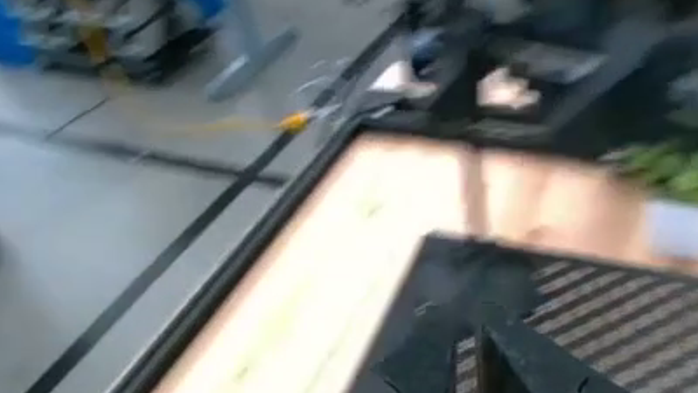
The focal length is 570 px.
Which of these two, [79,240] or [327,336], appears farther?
[79,240]

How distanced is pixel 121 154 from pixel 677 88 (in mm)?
2626

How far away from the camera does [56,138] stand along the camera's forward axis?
9.259 feet

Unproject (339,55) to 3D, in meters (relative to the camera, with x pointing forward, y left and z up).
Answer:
(3.018, 0.038, 0.730)

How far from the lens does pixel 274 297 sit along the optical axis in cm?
53.7

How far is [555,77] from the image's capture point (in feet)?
0.815

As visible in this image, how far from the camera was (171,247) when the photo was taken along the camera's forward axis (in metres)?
2.034

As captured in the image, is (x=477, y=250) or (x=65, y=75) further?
(x=65, y=75)

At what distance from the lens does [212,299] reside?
0.539 meters

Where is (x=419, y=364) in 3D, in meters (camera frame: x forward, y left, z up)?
(0.076, -0.010, -0.023)

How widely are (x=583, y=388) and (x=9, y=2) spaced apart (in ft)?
12.352

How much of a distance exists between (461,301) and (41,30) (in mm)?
3534

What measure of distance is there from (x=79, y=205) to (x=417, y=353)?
2.507 m

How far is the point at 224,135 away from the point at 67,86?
3.995ft

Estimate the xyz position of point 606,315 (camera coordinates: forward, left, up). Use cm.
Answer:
(28.8, -13.9, -6.4)

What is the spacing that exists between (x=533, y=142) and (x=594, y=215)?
12.8 centimetres

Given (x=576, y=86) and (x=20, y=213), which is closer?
(x=576, y=86)

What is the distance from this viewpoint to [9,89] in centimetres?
331.8

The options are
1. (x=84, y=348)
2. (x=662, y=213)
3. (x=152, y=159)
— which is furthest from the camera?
(x=152, y=159)

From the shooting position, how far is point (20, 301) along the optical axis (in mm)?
1958

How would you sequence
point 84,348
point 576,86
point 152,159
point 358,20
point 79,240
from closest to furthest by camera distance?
point 576,86 → point 84,348 → point 79,240 → point 152,159 → point 358,20

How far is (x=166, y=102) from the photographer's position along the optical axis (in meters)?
2.928

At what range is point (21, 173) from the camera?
8.617 feet
